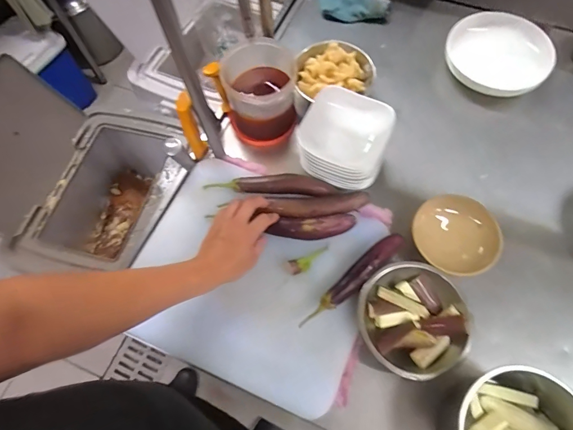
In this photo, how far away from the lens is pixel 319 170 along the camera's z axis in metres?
0.666

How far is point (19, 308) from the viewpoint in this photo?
0.381 meters

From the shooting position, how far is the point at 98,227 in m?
1.140

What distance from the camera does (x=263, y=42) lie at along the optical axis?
2.336ft

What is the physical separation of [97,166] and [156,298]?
752 millimetres

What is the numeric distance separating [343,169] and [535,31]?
571 mm

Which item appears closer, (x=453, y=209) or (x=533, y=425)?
(x=533, y=425)

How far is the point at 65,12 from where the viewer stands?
1826 millimetres

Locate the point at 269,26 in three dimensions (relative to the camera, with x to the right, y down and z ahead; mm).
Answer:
(-32, -361, 713)

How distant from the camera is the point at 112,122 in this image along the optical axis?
103.0 centimetres

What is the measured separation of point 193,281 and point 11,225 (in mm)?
606

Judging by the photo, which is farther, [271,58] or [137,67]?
[137,67]

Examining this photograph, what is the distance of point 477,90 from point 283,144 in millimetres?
441

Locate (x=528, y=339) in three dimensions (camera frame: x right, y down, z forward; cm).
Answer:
(40.1, 20.6, 60.1)

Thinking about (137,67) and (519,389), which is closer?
(519,389)

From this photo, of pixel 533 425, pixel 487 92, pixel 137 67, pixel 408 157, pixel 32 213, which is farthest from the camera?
pixel 137 67

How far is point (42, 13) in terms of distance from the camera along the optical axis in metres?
1.629

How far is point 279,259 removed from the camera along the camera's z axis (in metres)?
0.631

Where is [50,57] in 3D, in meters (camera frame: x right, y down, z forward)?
(-1.039, -0.694, 1.684)

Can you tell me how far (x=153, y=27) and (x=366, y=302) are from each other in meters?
1.102

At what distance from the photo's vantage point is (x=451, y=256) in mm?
626

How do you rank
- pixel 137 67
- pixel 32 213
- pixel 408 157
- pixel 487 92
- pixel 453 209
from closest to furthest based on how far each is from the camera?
pixel 453 209, pixel 408 157, pixel 487 92, pixel 32 213, pixel 137 67

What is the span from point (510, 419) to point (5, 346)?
2.078 feet
